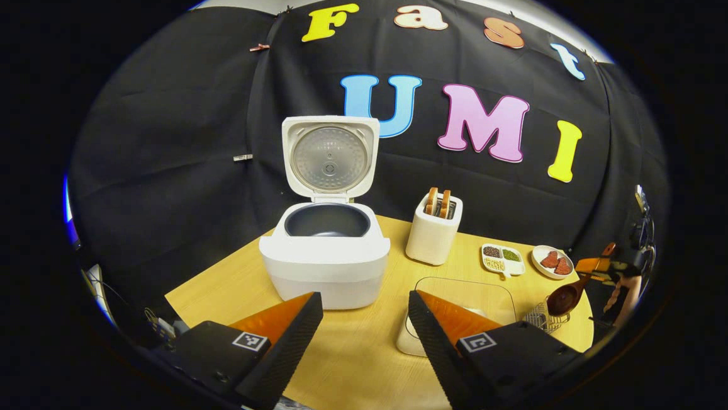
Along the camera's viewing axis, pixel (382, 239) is 13.2 inches out.
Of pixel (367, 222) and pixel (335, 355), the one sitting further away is pixel (367, 222).
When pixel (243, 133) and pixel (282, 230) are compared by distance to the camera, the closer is pixel (282, 230).
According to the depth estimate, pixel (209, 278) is 15.3 inches from the camera.
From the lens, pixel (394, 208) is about 32.7 inches away.
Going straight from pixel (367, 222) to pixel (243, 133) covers 33.4 inches.
